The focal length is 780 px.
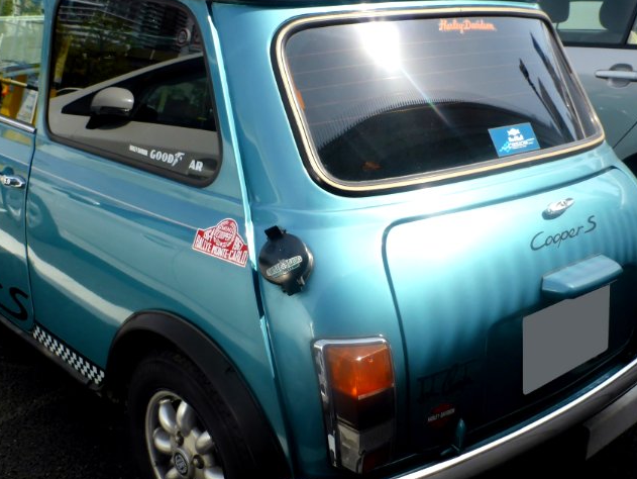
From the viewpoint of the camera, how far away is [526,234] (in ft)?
7.05

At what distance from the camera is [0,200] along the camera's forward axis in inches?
115

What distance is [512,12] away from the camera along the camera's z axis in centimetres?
263

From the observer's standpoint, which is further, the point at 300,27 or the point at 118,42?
the point at 118,42

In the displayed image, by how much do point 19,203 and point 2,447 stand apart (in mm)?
941

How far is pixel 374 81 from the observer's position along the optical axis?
7.12 feet

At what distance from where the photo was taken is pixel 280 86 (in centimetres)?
203

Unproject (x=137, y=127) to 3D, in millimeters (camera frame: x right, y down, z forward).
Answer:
(-563, -347, 2407)

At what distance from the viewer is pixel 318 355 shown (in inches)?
71.6

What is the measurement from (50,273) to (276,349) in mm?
1163

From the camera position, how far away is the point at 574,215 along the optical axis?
2.29 metres

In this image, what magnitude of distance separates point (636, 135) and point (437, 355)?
2.84m

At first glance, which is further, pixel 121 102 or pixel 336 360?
pixel 121 102

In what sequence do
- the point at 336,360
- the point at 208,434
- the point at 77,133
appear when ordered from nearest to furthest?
the point at 336,360 → the point at 208,434 → the point at 77,133

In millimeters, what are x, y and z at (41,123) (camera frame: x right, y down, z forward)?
(-989, -414, 2747)

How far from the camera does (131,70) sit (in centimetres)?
246

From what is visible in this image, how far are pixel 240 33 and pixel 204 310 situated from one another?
74 cm

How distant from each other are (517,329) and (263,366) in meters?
0.68

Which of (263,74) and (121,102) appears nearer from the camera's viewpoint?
(263,74)

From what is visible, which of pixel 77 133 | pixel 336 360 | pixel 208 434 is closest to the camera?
pixel 336 360

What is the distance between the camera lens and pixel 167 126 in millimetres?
2313

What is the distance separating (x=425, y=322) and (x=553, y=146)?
0.93 m

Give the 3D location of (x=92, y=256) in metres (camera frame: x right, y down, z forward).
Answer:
(-0.72, 0.05, 2.45)
